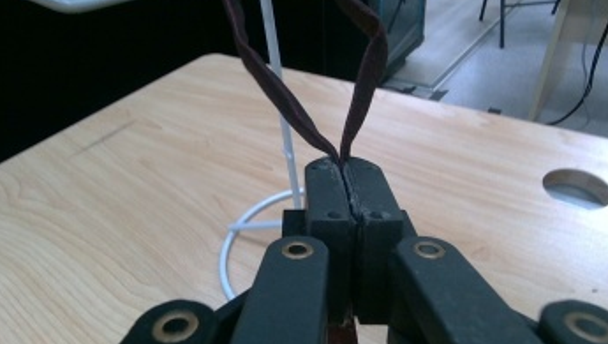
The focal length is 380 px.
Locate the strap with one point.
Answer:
[289,110]

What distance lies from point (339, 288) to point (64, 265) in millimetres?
311

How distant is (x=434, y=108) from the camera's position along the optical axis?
16.42 inches

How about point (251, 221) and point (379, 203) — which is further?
point (251, 221)

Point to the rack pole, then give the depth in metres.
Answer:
(288, 149), 0.245 metres

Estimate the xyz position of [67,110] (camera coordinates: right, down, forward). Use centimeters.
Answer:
(-46.7, -12.2, 75.8)

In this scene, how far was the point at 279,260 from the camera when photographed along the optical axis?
2.80 inches

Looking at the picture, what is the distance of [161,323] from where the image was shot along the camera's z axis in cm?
5.8

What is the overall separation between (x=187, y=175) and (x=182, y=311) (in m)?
0.337

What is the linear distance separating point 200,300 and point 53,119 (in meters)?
0.662

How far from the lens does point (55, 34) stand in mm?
705

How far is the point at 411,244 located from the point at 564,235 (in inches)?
10.30

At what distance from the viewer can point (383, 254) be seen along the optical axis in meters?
0.082

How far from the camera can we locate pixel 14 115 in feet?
2.286

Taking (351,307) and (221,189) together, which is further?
(221,189)

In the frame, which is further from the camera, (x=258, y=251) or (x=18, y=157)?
(x=18, y=157)

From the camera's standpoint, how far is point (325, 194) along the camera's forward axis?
0.094m

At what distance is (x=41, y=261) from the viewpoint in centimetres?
32.1

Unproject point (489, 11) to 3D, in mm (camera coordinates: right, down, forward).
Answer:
(1182, -1023, 2410)
